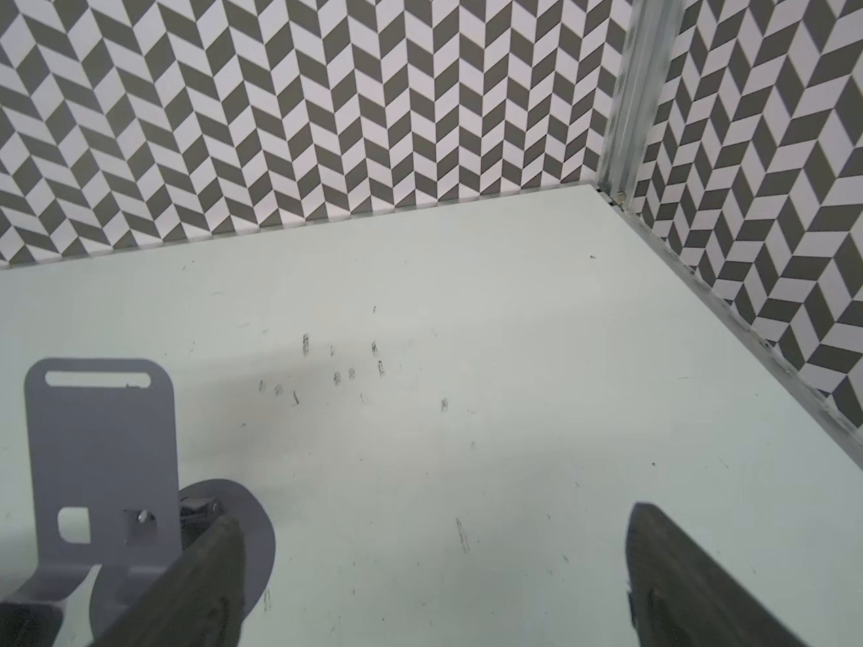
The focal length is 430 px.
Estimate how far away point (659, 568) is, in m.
0.080
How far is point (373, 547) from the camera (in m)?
0.223
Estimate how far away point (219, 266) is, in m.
0.403
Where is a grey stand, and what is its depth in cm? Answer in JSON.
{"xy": [98, 431], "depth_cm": 16.5}
